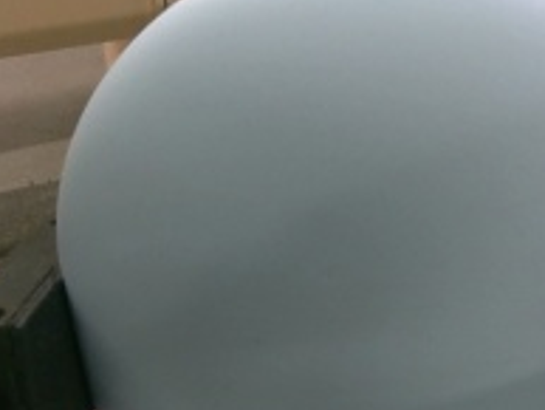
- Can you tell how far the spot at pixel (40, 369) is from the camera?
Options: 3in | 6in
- 3in
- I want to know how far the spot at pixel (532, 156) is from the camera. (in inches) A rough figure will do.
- 3in
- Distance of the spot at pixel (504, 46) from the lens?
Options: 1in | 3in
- 3in
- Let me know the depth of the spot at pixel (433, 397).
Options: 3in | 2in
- 3in
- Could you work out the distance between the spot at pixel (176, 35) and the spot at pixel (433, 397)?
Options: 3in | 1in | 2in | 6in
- 2in
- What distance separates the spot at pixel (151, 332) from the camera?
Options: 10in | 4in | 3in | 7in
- 3in
